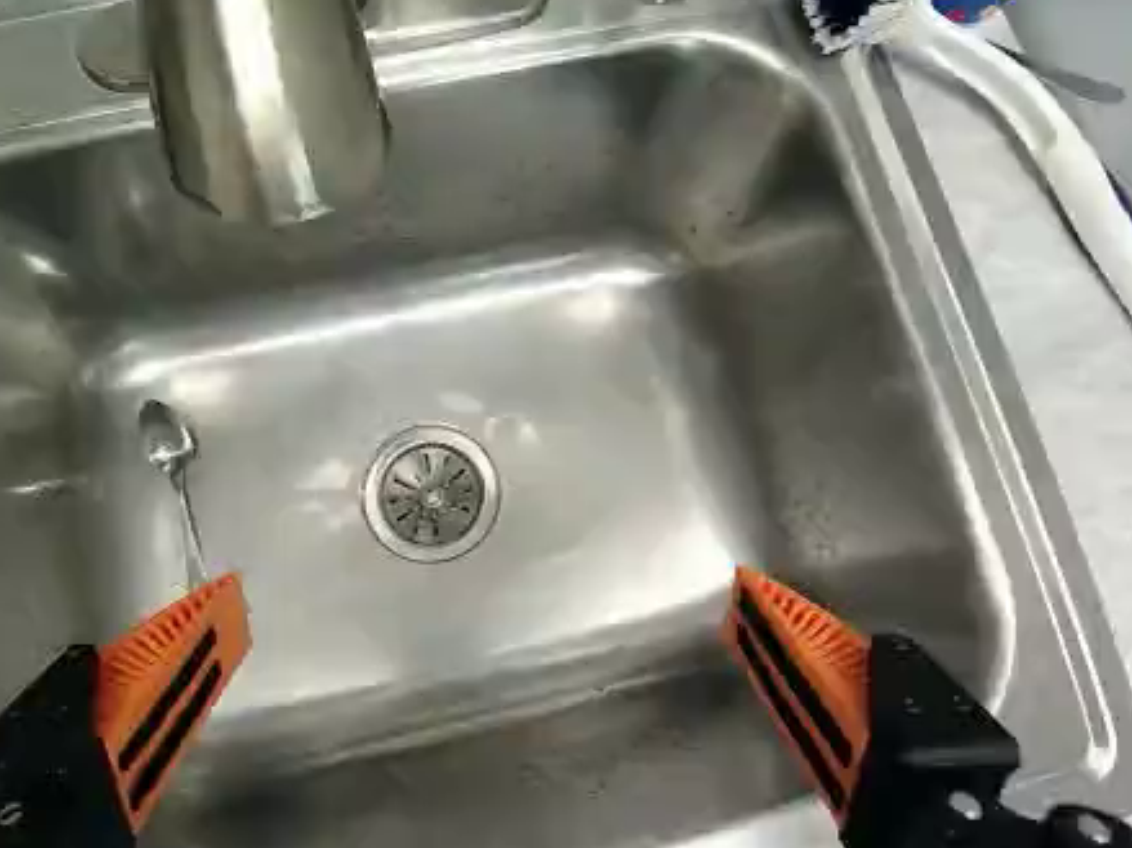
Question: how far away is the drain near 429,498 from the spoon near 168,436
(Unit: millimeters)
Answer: ~214 mm

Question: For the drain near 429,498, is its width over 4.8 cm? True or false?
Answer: True

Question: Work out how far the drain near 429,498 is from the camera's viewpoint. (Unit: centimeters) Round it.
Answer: ~51 cm

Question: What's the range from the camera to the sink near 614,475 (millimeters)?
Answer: ~518 mm

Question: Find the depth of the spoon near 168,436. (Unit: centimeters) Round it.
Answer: ~49 cm

